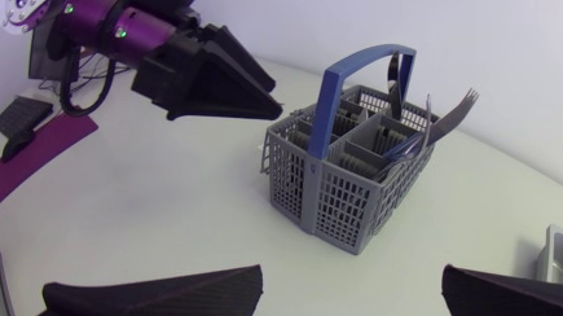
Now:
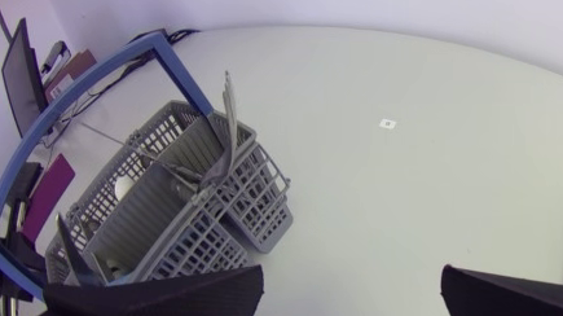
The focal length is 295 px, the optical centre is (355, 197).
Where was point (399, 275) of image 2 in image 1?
[405, 257]
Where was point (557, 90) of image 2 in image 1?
[515, 170]
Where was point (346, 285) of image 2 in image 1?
[369, 257]
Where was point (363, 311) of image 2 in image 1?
[381, 274]
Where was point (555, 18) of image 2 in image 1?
[525, 119]
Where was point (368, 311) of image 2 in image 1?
[385, 275]
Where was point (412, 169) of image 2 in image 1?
[413, 198]
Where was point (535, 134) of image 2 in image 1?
[495, 195]
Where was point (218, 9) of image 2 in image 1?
[259, 39]
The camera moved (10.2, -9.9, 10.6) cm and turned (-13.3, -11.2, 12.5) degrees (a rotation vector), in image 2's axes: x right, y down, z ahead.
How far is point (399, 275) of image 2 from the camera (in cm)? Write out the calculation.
Same point in image 1: (405, 257)
Lens distortion: small
Without the rotation = (405, 257) rotated by (13.3, 11.2, -12.5) degrees = (471, 170)
Disparity in y = 170 - 275 = -105 px
Pixels from centre = 170 - 197 = -27 px
Depth = (focal length × move down - pixels from centre × move ahead) / disparity = (295 × (-9.9) - (-27) × 10.6) / (-105) = (-2920.5 - (-286.2)) / (-105) = -2634.3 / (-105) = 25.1 cm
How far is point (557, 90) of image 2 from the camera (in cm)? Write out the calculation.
Same point in image 1: (515, 170)
Lens distortion: too large to triangulate
Estimated depth ≈ 37.3 cm
